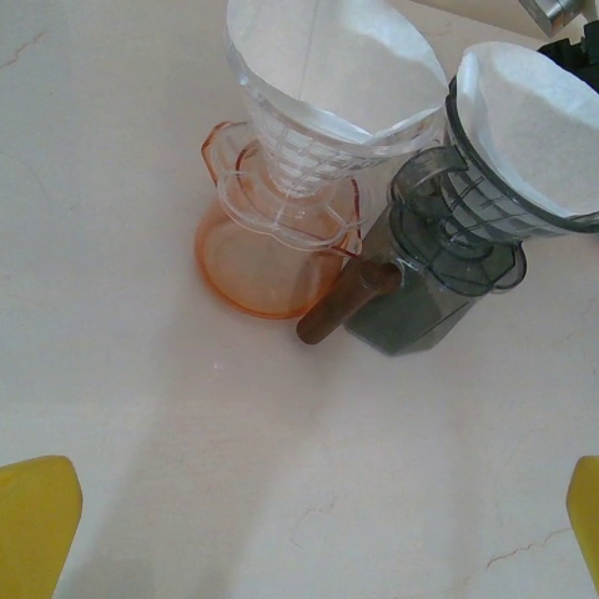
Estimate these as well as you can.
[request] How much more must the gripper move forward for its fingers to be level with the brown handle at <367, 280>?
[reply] ~0.171m
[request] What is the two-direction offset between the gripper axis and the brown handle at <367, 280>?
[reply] 0.024m right, 0.032m down
